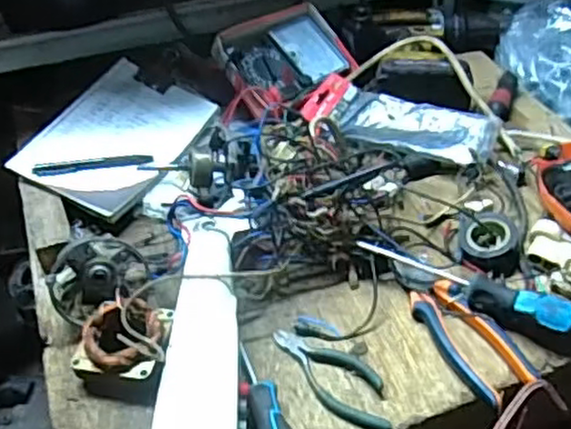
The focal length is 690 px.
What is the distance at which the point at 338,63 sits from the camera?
2.944 feet

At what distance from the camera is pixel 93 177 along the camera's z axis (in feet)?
2.586

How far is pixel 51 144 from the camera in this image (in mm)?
809

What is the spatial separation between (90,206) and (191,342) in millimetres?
249

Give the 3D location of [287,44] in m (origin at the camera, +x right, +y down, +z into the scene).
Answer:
(0.003, -0.225, 0.894)

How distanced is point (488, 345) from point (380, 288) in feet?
0.376

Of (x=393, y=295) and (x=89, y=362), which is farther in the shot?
(x=393, y=295)

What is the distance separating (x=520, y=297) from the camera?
61.2 centimetres

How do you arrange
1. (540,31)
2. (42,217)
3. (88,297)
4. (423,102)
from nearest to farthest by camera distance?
(88,297), (42,217), (423,102), (540,31)

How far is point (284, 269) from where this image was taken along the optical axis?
0.706 m

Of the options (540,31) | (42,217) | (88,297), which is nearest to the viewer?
(88,297)

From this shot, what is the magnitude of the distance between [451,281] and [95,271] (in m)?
0.341

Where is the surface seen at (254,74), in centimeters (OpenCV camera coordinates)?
(-3.8, -17.5, 85.3)

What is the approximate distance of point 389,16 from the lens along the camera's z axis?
3.244 ft

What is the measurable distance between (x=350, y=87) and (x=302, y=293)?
304mm

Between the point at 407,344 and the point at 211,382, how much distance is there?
188mm

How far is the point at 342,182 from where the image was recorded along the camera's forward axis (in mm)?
653

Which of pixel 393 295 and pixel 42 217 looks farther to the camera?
pixel 42 217

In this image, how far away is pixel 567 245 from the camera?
66.8 cm

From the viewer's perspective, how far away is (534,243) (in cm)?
68.4

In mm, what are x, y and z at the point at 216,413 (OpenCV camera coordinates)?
(-53, 152, 539)

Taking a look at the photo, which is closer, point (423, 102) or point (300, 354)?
point (300, 354)

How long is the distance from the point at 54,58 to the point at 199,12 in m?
0.212
